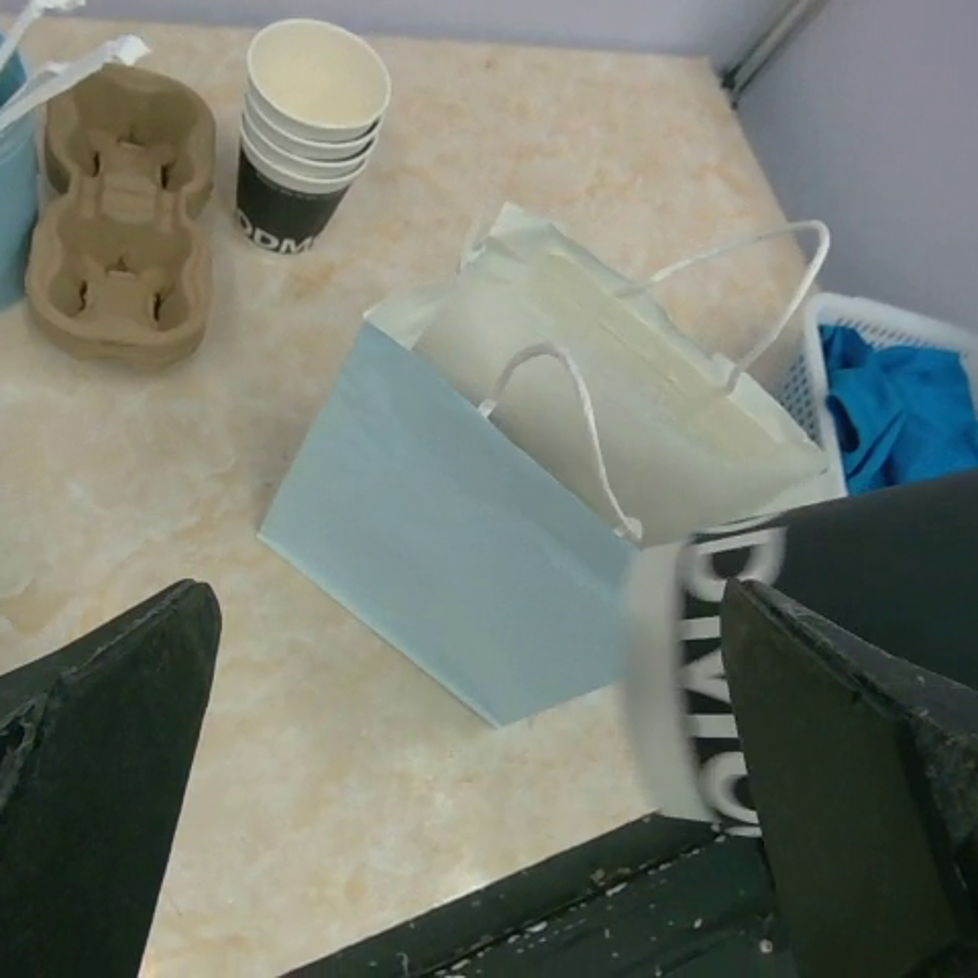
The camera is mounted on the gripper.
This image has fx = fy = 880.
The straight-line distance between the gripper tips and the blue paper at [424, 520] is twelve inches.
